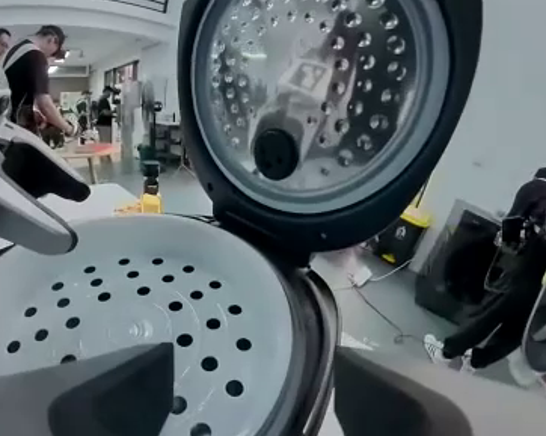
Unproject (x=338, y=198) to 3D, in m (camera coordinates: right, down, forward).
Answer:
(0.048, -0.015, 0.166)

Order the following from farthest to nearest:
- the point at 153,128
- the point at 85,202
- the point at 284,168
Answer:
the point at 153,128 > the point at 85,202 > the point at 284,168

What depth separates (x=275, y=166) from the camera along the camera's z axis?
0.649 ft

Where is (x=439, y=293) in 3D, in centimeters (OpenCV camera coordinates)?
(132.0, 56.5, 152.0)

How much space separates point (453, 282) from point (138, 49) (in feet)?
21.820

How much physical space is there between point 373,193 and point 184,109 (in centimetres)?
20.9

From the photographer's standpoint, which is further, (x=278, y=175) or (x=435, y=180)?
(x=435, y=180)

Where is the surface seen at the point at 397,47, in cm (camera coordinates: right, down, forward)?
(7.6, -10.4, 11.4)

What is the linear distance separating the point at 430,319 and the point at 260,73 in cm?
201.4

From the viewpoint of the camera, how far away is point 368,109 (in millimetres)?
142

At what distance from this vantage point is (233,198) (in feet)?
0.728

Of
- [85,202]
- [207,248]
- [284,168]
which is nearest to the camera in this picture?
[207,248]

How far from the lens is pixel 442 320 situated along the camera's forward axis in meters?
1.490

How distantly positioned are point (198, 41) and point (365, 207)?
8.78 inches

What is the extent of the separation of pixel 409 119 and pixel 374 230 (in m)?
0.076

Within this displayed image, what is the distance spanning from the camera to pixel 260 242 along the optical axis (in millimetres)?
215

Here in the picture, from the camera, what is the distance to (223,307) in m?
0.124

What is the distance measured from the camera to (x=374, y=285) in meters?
1.765

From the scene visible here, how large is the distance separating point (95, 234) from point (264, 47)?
230mm

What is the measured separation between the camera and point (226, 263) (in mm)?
139

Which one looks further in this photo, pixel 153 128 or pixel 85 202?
pixel 153 128

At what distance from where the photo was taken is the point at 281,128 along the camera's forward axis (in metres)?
0.187

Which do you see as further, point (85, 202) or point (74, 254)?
point (85, 202)
